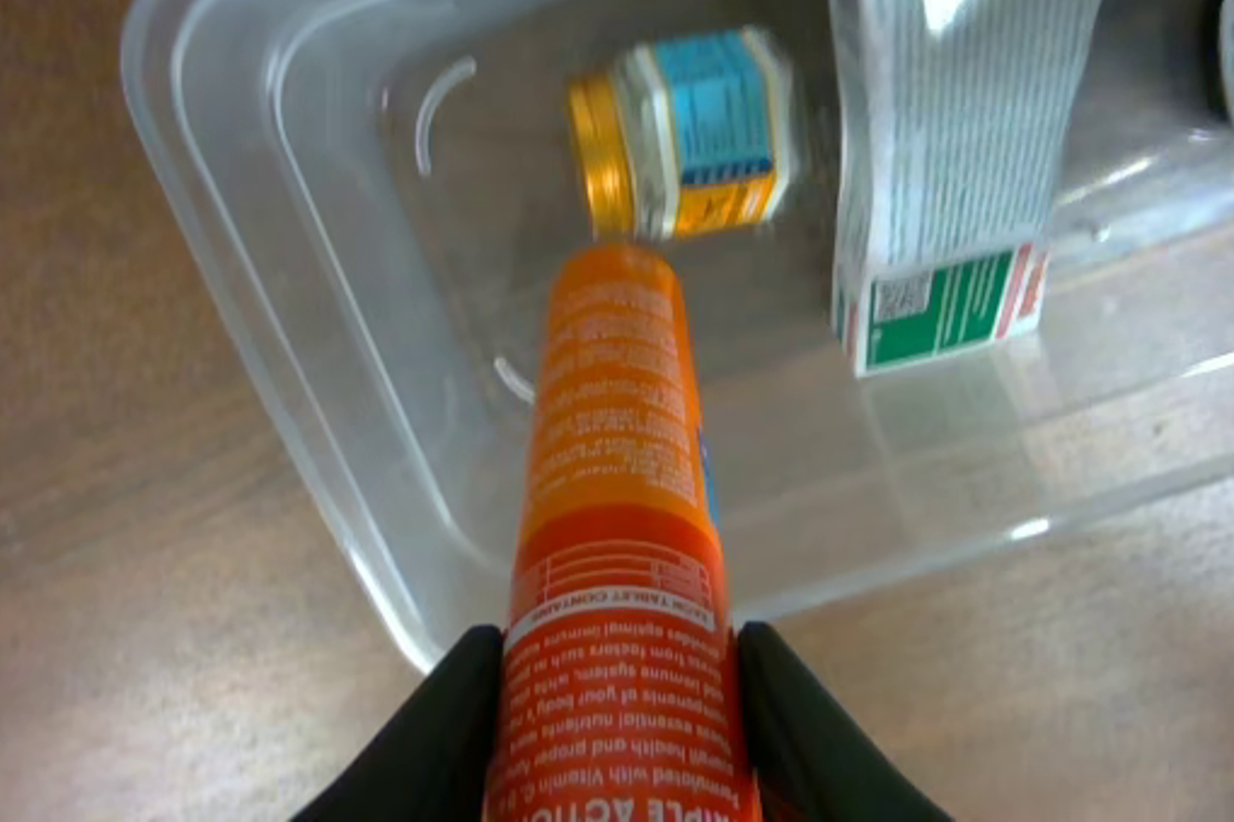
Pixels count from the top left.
Let's figure out how wide the small jar is. No need to be exact.
Answer:
Approx. 5 cm
What is the depth value of the small jar? No need to be exact.
Answer:
Approx. 17 cm
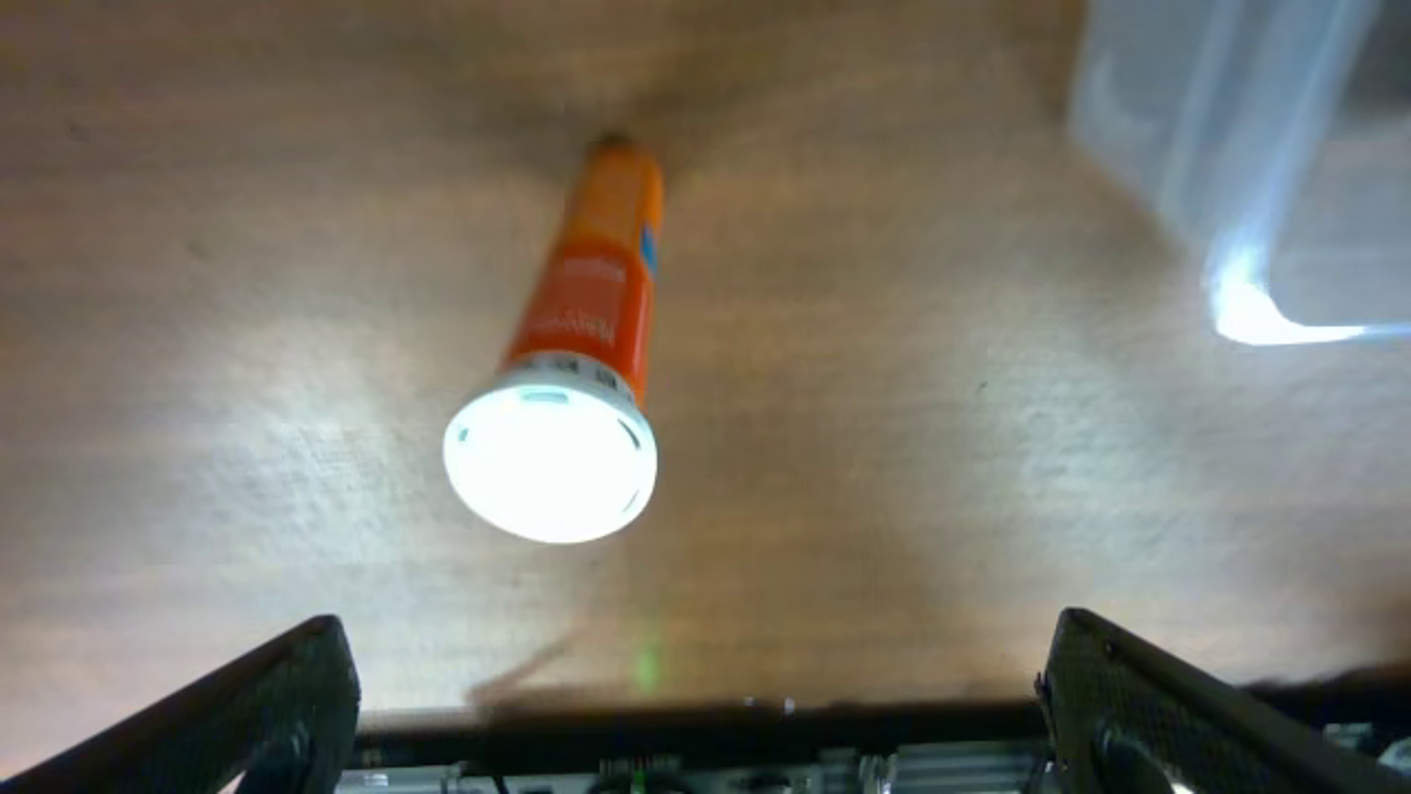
Let's figure out how wide the white cap is. No need to be exact.
Answer:
Approx. 4 cm
What is the depth value of the white cap? No need to be exact.
Answer:
Approx. 12 cm
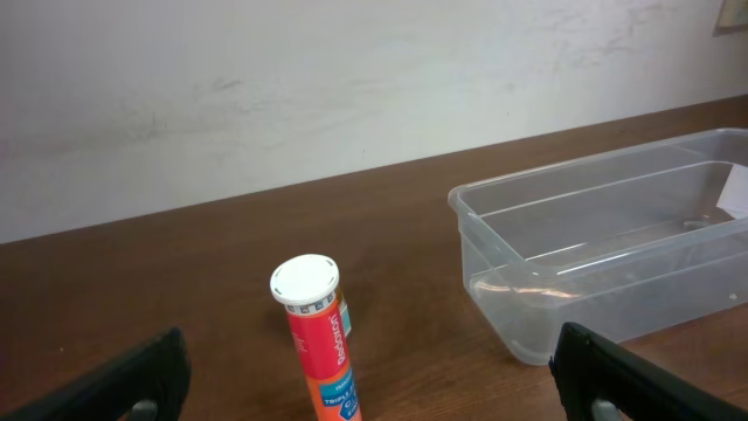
What is the depth value of the white cap? No need to be exact.
Answer:
Approx. 18 cm
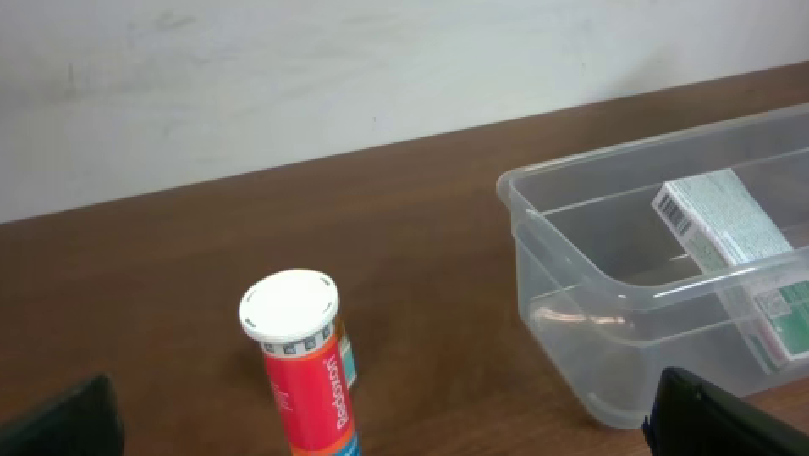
What is the depth value of the white cap? No need to be exact.
Answer:
Approx. 18 cm
